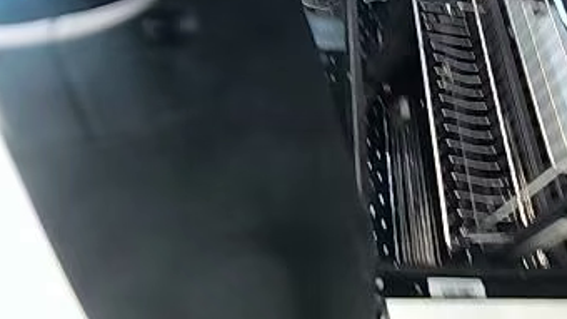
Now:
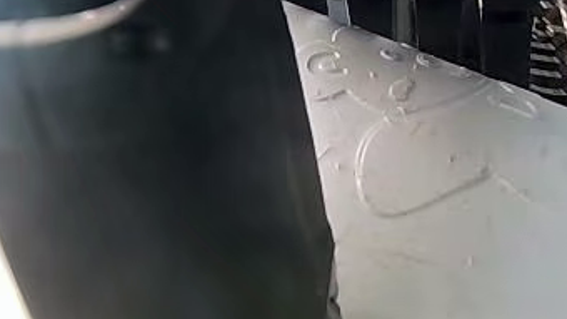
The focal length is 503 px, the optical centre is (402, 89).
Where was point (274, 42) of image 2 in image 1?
on the gripper
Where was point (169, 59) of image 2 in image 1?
on the gripper
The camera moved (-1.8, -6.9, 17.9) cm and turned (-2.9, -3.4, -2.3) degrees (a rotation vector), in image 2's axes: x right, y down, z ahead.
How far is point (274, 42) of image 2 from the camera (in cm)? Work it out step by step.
Match in image 1: it moves with the camera, so can't triangulate
Depth ~ 6.4 cm
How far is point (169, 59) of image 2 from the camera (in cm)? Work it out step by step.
Match in image 1: it moves with the camera, so can't triangulate
Depth ~ 5.3 cm
